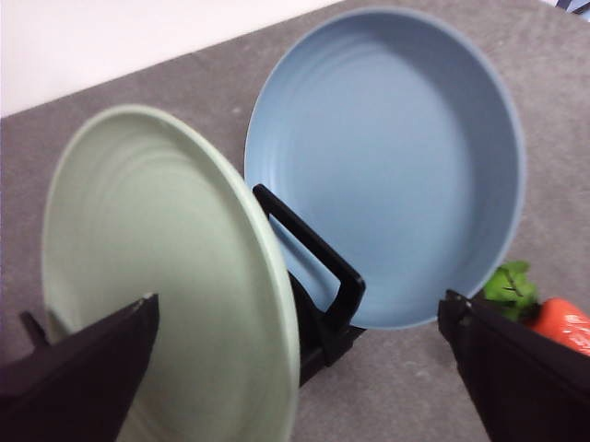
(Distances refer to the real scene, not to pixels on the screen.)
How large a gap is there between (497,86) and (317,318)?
0.581 feet

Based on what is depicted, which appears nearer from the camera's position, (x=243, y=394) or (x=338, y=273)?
(x=243, y=394)

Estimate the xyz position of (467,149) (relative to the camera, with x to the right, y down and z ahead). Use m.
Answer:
(0.095, -0.041, 0.240)

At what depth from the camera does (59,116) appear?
1.485 ft

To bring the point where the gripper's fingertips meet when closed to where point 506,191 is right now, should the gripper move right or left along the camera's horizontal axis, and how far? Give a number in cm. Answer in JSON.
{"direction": "right", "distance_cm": 10.7}

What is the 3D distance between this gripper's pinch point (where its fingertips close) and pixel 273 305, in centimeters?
3.1

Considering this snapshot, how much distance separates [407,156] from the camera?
268mm

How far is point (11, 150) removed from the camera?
1.362ft

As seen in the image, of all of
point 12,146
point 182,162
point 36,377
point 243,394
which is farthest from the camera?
point 12,146

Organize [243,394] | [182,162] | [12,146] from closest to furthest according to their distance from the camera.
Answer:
[243,394] < [182,162] < [12,146]

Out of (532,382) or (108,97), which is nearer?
(532,382)

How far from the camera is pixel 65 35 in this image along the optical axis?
17.16 inches

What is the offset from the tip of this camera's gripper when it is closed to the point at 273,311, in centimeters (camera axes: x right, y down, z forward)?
(-1.1, 0.8, 2.9)

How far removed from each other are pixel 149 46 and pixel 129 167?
351 mm

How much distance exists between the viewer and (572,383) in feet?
0.222

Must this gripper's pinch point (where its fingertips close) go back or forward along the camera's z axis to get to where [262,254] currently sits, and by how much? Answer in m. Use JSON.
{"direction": "forward", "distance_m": 0.028}

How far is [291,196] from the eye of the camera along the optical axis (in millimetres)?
321

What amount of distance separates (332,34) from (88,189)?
0.181 meters

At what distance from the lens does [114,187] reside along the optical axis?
22.9cm

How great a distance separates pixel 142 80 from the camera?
1.657 ft

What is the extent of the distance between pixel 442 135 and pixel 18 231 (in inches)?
13.52

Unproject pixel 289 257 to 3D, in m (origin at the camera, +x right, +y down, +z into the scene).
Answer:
(-0.009, 0.027, 0.312)

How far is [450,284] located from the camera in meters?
0.246

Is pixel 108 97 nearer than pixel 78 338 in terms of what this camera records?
No

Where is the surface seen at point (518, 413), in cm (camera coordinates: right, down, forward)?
(4.1, 3.7, 8.0)

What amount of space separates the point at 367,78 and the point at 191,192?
0.485 feet

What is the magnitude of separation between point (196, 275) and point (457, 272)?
147mm
